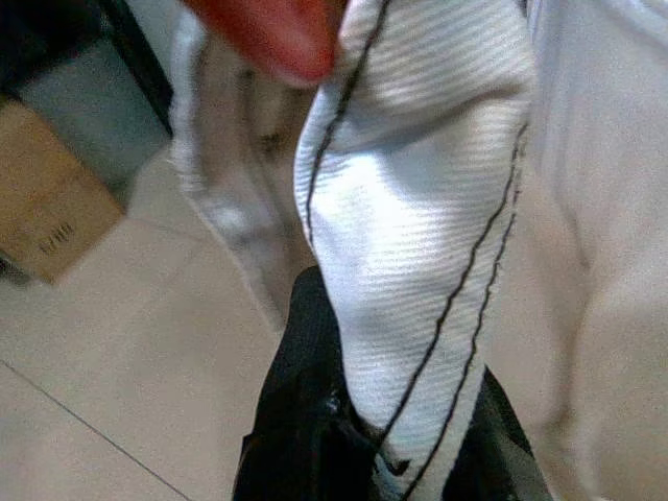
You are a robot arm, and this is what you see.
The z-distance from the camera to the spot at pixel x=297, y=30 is 6.2 cm.
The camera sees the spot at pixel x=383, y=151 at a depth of 6.0 cm.
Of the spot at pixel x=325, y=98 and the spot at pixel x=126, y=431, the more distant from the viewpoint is the spot at pixel x=126, y=431.
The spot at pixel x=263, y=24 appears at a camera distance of 6.3 cm.
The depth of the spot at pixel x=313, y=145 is 6.3 cm.
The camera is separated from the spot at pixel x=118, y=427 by 91.3 cm.
